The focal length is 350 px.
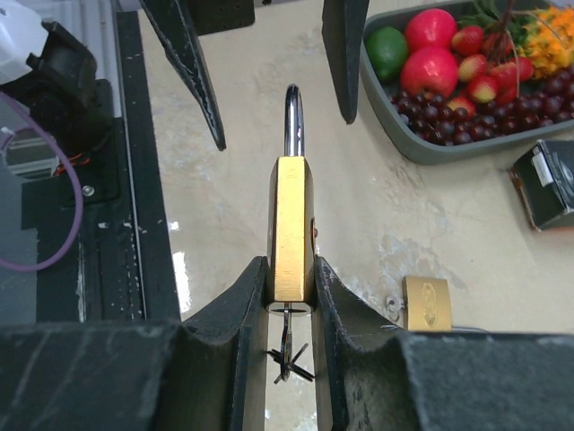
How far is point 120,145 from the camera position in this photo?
18.80 inches

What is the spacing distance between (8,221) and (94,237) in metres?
0.11

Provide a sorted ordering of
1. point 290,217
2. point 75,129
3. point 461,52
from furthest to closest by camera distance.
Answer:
point 461,52, point 75,129, point 290,217

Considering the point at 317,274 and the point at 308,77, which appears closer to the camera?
the point at 317,274

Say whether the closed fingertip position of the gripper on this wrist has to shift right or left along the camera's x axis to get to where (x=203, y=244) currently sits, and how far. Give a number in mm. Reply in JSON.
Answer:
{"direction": "left", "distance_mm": 110}

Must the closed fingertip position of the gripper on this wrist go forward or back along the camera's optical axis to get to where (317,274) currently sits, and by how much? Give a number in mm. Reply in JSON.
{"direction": "back", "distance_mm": 29}

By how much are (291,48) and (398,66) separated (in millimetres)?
176

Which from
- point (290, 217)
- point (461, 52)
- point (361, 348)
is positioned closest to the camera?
point (361, 348)

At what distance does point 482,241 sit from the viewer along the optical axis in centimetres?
45.2

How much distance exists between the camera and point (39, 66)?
0.33 metres

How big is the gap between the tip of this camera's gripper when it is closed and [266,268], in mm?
26

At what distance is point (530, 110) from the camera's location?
0.48 metres

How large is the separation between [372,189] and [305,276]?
1.248 ft

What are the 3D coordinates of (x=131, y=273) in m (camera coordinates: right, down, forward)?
(-0.190, 0.061, 0.411)

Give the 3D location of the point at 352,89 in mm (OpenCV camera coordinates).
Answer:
(32, -74, 197)

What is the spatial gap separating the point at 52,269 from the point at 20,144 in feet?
0.61

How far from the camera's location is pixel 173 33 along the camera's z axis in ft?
0.55

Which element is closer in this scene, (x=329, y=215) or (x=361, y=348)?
(x=361, y=348)

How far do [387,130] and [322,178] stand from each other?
11.7 cm

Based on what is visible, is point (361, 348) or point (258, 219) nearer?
point (361, 348)

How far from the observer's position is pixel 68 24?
1.828 ft

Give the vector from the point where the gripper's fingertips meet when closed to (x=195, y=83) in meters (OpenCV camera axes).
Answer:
(-0.050, -0.089, 0.032)

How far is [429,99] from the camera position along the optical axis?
486mm

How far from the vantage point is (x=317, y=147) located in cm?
49.6

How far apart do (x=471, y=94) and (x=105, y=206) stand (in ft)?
1.66

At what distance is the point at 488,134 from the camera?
0.47 meters

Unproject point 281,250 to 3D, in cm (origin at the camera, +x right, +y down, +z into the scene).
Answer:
(-0.4, 0.9, 11.2)
